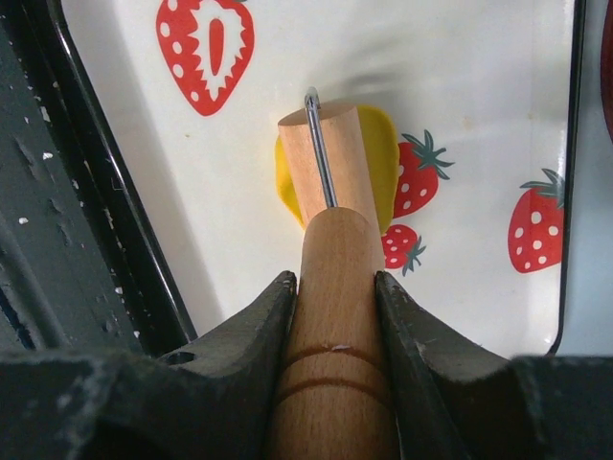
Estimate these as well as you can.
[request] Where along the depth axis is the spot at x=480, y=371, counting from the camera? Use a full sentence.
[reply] The range from the camera to the spot at x=480, y=371 is 6.1 cm.
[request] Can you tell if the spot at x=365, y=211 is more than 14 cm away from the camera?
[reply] yes
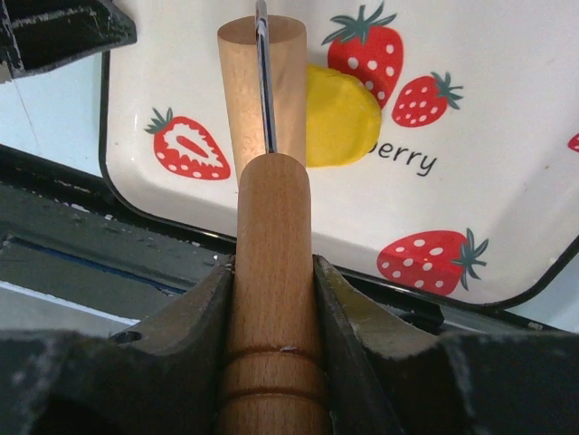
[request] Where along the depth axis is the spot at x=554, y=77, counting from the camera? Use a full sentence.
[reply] The range from the camera to the spot at x=554, y=77 is 23.9 cm.
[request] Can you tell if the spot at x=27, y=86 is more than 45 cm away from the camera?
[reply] no
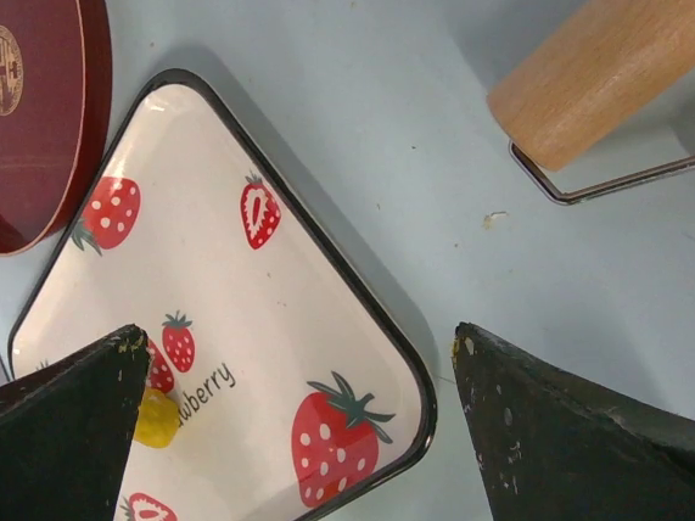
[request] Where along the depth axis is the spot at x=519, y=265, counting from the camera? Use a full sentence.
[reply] The range from the camera to the spot at x=519, y=265 is 23.7 cm.
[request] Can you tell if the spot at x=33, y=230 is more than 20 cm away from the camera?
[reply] yes
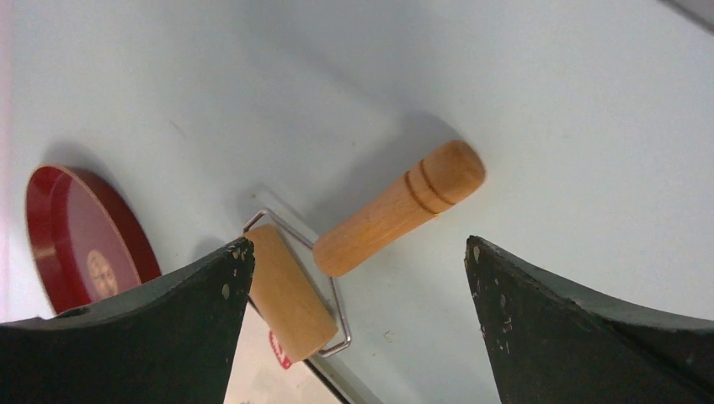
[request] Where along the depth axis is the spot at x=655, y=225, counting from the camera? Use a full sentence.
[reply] The range from the camera to the spot at x=655, y=225 is 15.5 cm.
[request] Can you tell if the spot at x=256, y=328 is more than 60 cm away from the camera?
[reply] no
